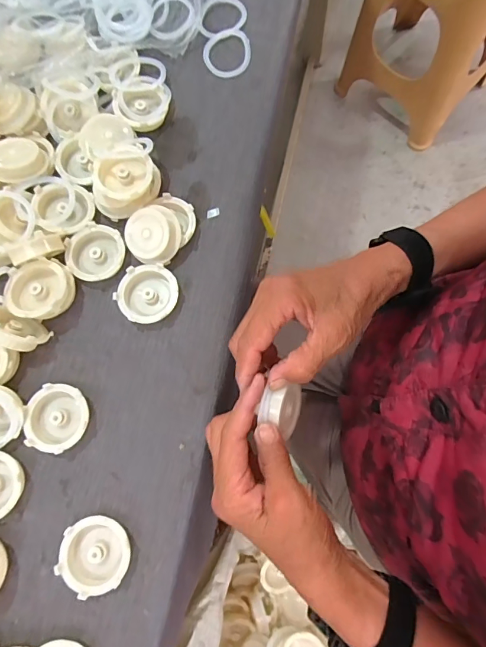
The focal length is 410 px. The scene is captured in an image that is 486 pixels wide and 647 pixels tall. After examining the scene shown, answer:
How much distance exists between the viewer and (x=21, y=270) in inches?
15.93

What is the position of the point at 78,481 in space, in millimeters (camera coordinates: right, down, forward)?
(-148, 143, 387)

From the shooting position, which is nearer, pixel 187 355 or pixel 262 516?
pixel 262 516

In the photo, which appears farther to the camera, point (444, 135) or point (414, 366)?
point (444, 135)

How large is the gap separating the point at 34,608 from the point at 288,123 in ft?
3.98

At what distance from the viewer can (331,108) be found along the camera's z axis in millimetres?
1281

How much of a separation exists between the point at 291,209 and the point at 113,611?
41.36 inches

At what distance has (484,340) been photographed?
24.5 cm

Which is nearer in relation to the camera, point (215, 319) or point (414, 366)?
point (414, 366)

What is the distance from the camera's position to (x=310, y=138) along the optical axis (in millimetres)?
1211

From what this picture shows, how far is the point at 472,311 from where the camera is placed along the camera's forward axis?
0.28 m

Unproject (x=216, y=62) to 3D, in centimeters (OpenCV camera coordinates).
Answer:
(-3.1, -30.5, 47.4)

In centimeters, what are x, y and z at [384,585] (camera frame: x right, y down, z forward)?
(10.3, 19.0, 29.9)

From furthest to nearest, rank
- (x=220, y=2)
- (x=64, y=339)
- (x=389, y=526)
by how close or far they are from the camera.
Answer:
(x=220, y=2)
(x=64, y=339)
(x=389, y=526)

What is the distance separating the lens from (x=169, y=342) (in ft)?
1.32

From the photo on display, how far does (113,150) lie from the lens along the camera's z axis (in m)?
0.41

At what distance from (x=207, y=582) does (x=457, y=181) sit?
1207 millimetres

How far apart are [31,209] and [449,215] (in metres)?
0.39

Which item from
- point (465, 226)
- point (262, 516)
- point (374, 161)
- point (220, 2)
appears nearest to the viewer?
point (262, 516)

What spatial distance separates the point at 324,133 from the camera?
48.02 inches

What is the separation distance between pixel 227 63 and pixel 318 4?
879mm

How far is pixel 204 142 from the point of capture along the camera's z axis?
45.8 centimetres

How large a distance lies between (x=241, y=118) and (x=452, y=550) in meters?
0.44
